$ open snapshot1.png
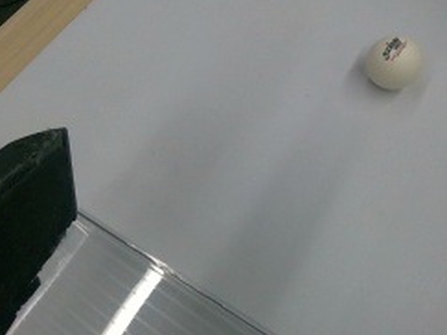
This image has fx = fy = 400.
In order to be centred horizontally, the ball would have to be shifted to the left.
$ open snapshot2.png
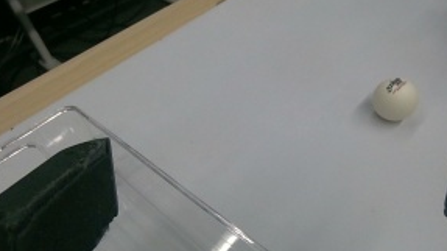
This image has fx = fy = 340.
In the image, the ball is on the right.
